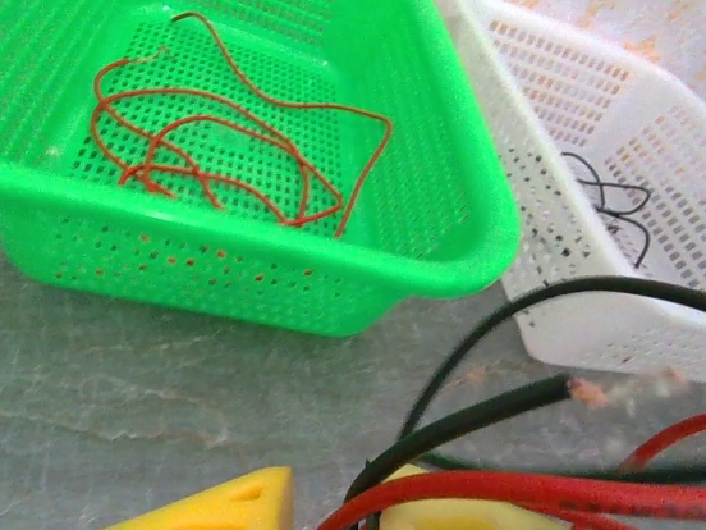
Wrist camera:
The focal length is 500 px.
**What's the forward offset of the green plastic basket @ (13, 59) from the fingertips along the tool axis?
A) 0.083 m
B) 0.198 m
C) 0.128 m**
B

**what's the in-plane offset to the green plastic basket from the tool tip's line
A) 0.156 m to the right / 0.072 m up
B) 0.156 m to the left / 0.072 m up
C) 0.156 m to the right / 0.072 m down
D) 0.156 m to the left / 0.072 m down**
B

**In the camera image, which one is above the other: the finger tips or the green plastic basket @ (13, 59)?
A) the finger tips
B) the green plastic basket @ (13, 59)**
B

